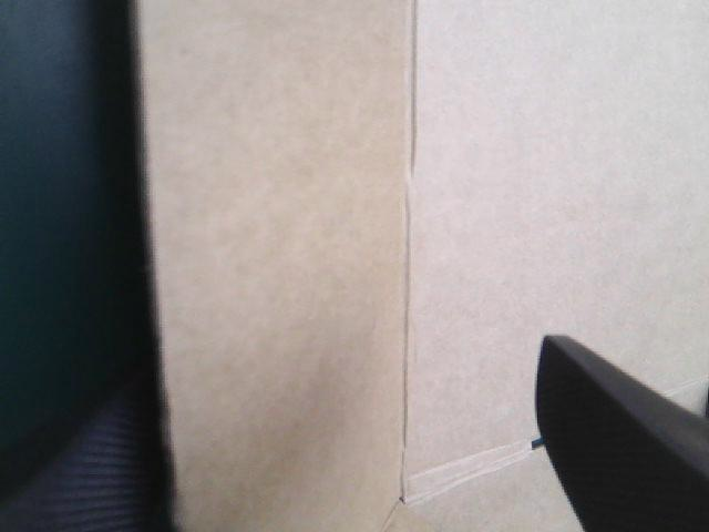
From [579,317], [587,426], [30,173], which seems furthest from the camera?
[579,317]

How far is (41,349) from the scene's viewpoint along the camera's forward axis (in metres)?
0.135

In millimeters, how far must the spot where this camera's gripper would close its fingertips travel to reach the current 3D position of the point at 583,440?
46

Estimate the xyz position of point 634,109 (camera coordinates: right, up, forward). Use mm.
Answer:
(111, 50, 215)

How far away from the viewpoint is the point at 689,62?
225 millimetres

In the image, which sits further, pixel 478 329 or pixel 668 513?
pixel 478 329

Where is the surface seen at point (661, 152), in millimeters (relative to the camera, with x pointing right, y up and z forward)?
(128, 35, 227)

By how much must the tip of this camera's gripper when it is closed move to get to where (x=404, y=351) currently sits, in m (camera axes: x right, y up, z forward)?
(0.017, -0.007, 0.068)

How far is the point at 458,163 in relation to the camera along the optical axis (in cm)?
18.3

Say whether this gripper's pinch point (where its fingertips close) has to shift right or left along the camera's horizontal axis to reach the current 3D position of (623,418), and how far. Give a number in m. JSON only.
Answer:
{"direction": "right", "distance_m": 0.041}

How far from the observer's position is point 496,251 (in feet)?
0.648

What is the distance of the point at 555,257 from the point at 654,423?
0.445ft

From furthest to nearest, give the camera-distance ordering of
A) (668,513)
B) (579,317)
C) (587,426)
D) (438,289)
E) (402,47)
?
(579,317) → (438,289) → (402,47) → (587,426) → (668,513)

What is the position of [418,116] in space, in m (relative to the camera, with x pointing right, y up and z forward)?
(0.022, 0.038, 0.173)

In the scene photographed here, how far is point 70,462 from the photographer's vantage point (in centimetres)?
7.8

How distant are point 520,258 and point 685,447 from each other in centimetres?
13.1

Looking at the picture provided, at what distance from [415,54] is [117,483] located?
5.41 inches

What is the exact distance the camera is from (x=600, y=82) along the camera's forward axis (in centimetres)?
20.5

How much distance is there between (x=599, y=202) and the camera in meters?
0.217

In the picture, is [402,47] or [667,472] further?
[402,47]

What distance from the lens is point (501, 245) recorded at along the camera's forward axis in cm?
19.8

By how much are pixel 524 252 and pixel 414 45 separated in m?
0.086

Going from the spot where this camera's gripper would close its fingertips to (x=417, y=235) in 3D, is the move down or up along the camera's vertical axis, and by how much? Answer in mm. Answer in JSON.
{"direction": "up", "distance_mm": 33}

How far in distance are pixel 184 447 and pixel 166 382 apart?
1.5 centimetres

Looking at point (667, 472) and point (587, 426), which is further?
point (587, 426)

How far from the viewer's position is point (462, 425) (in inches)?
8.09

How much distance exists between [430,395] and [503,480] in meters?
0.058
